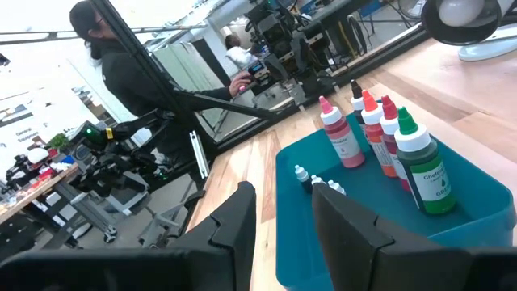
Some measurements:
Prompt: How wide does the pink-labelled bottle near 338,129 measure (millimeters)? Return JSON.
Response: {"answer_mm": 32}

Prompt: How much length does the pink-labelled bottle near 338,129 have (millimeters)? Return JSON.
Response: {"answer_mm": 120}

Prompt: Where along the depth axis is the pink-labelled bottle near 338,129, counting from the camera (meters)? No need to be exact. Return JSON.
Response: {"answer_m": 0.38}

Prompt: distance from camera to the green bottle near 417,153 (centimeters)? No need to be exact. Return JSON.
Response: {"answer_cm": 23}

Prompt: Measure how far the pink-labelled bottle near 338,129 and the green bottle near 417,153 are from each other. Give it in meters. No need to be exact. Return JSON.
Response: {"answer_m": 0.15}

